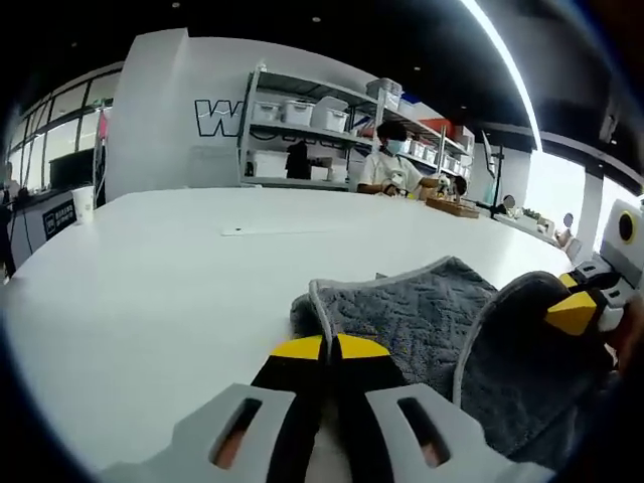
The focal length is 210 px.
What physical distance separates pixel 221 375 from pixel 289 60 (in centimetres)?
312.9

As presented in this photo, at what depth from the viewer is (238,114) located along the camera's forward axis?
6.666 ft

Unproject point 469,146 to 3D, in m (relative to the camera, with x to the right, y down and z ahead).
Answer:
(3.278, -2.168, 3.692)

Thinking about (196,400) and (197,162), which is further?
(197,162)

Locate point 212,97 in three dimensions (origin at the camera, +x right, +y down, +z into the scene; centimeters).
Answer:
(-130.3, -166.4, 177.9)

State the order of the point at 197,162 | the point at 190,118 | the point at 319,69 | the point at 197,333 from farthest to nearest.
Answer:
the point at 319,69 → the point at 190,118 → the point at 197,162 → the point at 197,333

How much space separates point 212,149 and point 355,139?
4.808 ft

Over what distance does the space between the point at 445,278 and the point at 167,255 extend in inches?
13.71

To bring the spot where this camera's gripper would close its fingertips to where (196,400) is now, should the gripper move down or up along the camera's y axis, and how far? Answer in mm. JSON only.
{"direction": "down", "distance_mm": 41}

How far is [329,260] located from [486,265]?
33.0 cm

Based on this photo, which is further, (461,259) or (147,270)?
(461,259)

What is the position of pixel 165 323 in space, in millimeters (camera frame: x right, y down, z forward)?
(-129, 66, 126)

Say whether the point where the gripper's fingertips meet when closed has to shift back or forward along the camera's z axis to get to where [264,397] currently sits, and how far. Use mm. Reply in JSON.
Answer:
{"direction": "back", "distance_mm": 71}

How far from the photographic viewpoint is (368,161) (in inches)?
60.37

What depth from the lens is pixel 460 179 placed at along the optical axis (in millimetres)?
1914

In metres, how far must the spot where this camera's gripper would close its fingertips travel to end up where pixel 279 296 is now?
0.083

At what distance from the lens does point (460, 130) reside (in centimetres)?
375.0

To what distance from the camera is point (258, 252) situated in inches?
11.06

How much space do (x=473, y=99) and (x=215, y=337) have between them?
4546mm

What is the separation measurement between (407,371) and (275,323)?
0.106m

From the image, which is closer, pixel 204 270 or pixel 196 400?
pixel 196 400

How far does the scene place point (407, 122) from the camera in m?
2.664

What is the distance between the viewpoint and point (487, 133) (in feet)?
11.722

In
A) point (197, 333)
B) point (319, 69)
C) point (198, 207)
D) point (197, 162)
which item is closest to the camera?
point (197, 333)

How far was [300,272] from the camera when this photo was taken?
0.246 meters

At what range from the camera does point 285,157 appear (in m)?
2.208

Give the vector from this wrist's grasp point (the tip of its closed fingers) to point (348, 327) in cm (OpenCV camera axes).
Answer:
(1.8, 0.9, 1.5)
